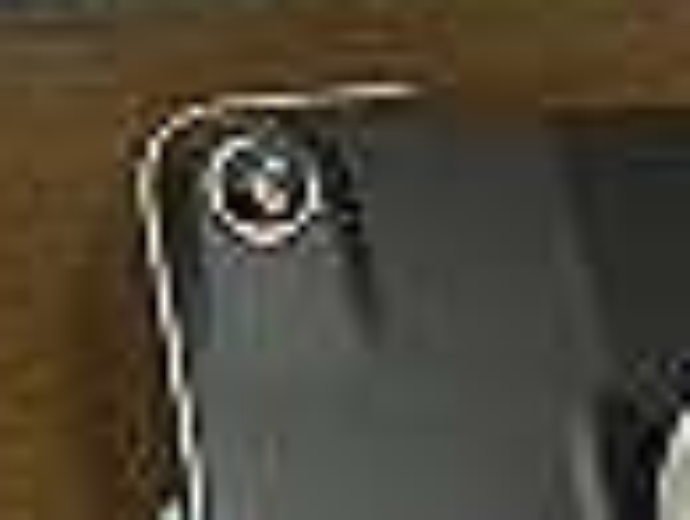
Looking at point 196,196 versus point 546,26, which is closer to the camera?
point 196,196

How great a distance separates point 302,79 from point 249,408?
0.454m

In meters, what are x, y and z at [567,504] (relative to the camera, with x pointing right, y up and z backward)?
(0.109, -0.119, -0.454)

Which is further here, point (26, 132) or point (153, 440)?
point (26, 132)

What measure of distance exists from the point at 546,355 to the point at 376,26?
0.474 m

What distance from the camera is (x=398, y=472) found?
450 millimetres

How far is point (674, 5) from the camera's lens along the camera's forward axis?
37.29 inches

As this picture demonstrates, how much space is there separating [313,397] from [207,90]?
43.2cm

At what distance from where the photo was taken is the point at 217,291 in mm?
470

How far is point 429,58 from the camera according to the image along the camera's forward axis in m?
0.880

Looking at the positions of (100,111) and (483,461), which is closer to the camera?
(483,461)

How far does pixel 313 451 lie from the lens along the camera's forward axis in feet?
1.468

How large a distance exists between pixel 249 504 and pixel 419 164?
0.662ft

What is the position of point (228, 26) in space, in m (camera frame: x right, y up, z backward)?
(-0.093, 0.193, -0.849)

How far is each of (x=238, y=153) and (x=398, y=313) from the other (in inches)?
4.33

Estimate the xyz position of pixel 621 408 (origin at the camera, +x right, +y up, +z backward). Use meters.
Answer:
(0.142, -0.077, -0.479)

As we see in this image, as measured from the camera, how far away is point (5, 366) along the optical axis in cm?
74.0

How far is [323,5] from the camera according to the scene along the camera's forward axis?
0.873 meters

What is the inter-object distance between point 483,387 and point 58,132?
1.507ft

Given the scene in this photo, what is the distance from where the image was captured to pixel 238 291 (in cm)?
47.2

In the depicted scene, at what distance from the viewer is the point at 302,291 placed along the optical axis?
18.86 inches
